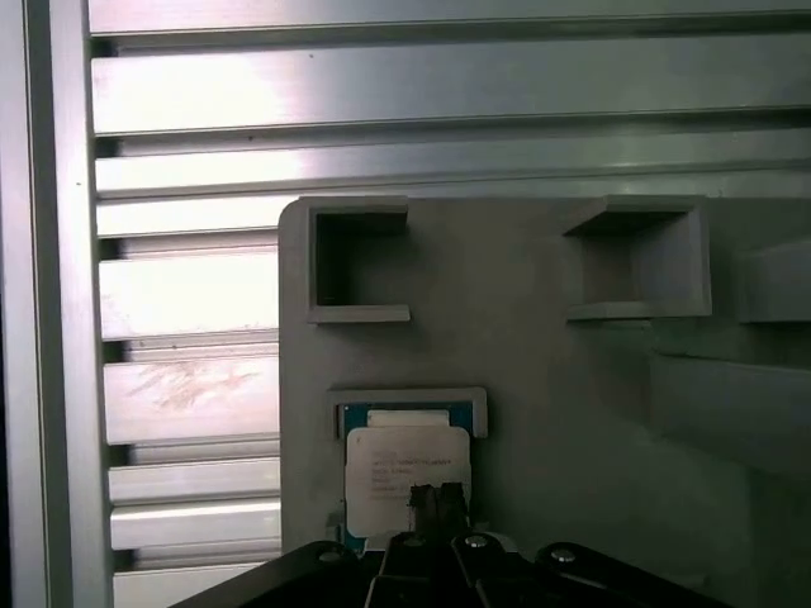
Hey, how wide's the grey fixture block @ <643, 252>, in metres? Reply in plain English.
Maybe 0.047 m.

